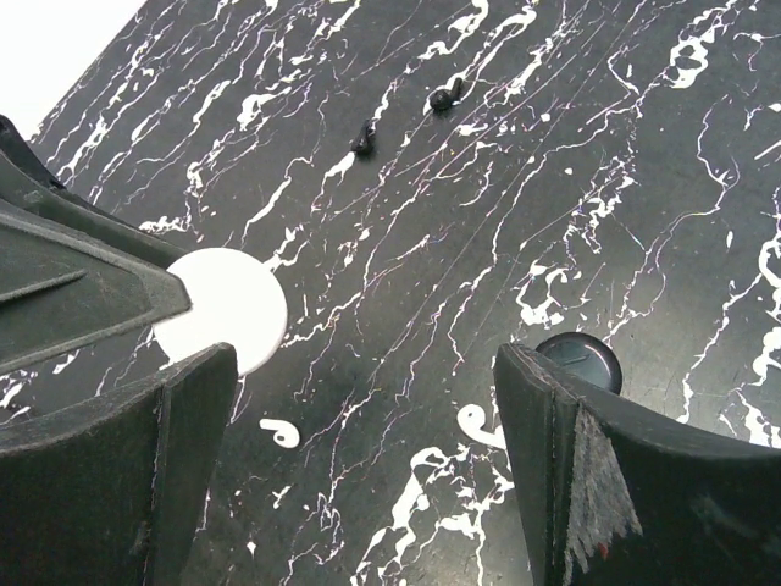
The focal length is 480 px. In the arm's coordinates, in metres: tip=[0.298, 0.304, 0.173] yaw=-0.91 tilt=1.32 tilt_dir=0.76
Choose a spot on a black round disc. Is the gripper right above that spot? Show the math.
Black round disc: at (579, 353)
Going straight down, the gripper lands at: (457, 424)
Offset right in the image ≈ 0.071 m
Offset up in the image ≈ 0.031 m
Image right, in the arm's axes = (cos(yaw), sin(yaw)) = (cos(-0.91), sin(-0.91)) = (0.614, -0.790)
Image up, in the arm's axes = (-sin(yaw), cos(yaw)) = (0.790, 0.614)
Move = offset right × image right + offset up × image up = 0.071 × (0.614, -0.790) + 0.031 × (0.790, 0.614) = (0.068, -0.037) m
New position = tip + move = (0.298, 0.304) + (0.068, -0.037) = (0.366, 0.267) m
Length of the move = √(0.068² + (-0.037)²) = 0.077 m
Lined up (within 0.02 m)? 0.077 ≥ 0.02, so no
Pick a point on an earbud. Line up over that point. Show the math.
Earbud: at (286, 438)
Going straight down, the gripper lands at: (457, 424)
Offset right in the image ≈ -0.112 m
Offset up in the image ≈ -0.003 m
Image right, in the arm's axes = (cos(yaw), sin(yaw)) = (cos(-0.91), sin(-0.91)) = (0.614, -0.790)
Image up, in the arm's axes = (-sin(yaw), cos(yaw)) = (0.790, 0.614)
Move = offset right × image right + offset up × image up = -0.112 × (0.614, -0.790) + (-0.003) × (0.790, 0.614) = (-0.071, 0.087) m
New position = tip + move = (0.298, 0.304) + (-0.071, 0.087) = (0.227, 0.391) m
Length of the move = √((-0.071)² + 0.087²) = 0.112 m
Lined up before the move (within 0.02 m)? 0.112 ≥ 0.02, so no
